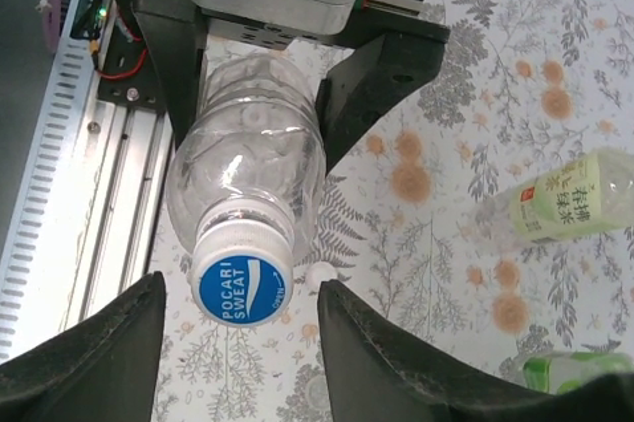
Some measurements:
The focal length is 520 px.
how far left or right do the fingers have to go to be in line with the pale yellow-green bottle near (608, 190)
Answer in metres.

right: 0.28

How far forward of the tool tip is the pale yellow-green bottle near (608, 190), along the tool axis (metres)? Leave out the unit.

0.19

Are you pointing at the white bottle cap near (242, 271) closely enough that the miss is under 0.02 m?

yep

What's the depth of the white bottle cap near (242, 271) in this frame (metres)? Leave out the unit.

0.14

